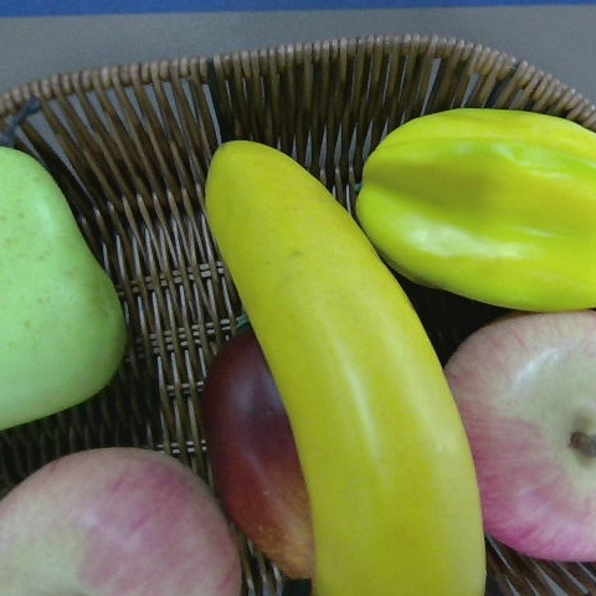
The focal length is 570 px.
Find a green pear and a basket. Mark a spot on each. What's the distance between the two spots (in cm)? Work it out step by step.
Green pear: at (32, 311), depth: about 16.4 cm
Basket: at (126, 135), depth: about 20.0 cm
Gap across the image: about 6.2 cm
Depth gap = 20.0 - 16.4 = 3.6 cm
Total distance = sqrt(gap across the image^2 + depth gap^2) = sqrt(6.2^2 + 3.6^2) = 7.2 cm
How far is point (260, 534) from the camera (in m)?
0.175
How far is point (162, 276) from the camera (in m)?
0.224
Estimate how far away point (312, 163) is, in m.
0.218
